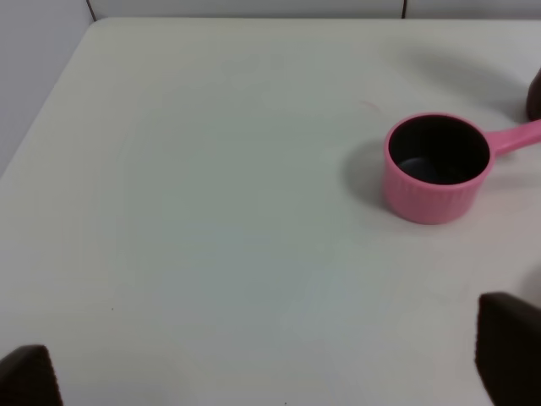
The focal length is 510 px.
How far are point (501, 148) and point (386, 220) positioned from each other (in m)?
0.111

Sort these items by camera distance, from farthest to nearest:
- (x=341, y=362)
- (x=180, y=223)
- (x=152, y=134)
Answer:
(x=152, y=134), (x=180, y=223), (x=341, y=362)

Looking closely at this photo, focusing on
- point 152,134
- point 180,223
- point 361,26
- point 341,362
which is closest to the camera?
point 341,362

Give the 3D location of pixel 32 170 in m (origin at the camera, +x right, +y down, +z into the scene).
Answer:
(-0.243, -0.029, 0.532)

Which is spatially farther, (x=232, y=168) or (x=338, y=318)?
(x=232, y=168)

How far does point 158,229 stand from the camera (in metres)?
0.473

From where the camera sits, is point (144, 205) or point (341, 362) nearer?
point (341, 362)

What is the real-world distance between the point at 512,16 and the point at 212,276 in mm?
513

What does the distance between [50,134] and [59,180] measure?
0.075 metres

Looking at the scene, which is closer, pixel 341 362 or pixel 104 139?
pixel 341 362

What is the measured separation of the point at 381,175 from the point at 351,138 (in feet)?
0.193

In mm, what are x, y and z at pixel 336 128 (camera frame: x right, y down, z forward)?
(71, -74, 541)

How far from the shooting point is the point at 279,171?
509 mm

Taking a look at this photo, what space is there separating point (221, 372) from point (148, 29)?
0.481 meters

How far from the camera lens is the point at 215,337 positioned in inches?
15.79

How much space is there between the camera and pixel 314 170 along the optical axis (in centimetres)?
50.5

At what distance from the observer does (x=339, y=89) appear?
581mm

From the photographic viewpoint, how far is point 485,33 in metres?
0.626

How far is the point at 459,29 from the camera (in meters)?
0.635

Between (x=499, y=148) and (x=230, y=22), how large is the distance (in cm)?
39.8

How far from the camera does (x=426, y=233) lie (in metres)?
0.448

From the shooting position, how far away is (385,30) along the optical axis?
64.6 cm

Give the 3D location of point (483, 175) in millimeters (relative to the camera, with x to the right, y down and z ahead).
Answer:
(166, -18, 403)
